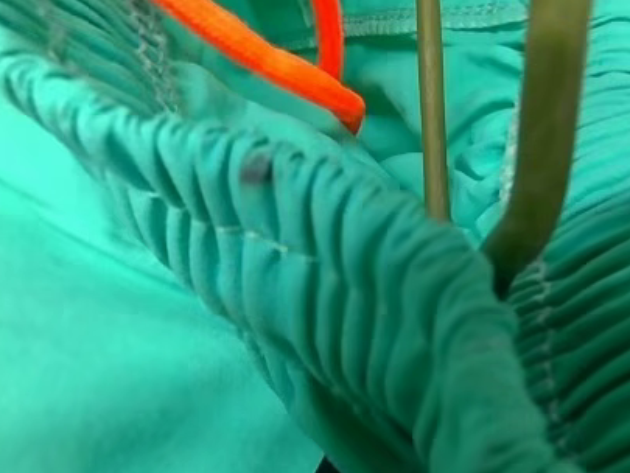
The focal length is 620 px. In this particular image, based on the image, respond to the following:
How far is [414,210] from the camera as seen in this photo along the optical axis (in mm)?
66

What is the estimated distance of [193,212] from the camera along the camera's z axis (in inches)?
2.74

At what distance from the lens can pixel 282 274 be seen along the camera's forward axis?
0.069 m

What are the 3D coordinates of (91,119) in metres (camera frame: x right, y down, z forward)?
(-0.024, -0.012, 0.069)

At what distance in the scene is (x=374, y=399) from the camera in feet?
0.237

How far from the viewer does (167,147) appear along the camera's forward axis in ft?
0.214

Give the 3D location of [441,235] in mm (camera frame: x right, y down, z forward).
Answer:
(14, 0, 66)

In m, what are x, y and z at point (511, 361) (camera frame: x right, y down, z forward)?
(0.022, 0.014, 0.066)

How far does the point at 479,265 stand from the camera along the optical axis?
66 mm

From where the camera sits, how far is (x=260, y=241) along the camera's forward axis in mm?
68

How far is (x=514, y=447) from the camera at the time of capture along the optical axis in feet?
0.195

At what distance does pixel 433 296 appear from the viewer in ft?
0.223
